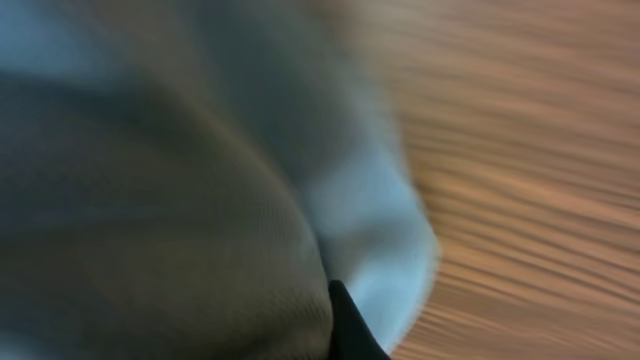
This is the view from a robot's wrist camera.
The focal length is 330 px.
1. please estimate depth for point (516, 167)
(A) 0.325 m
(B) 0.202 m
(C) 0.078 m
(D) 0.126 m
D
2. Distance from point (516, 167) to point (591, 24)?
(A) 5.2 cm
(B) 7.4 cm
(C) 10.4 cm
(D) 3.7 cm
A
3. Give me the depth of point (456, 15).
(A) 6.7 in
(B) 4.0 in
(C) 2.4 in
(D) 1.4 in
B
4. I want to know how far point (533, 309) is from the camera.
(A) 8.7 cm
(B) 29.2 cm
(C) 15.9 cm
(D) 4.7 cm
C
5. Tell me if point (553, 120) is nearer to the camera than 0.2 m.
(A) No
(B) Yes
B
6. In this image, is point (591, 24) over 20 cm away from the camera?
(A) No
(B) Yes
A
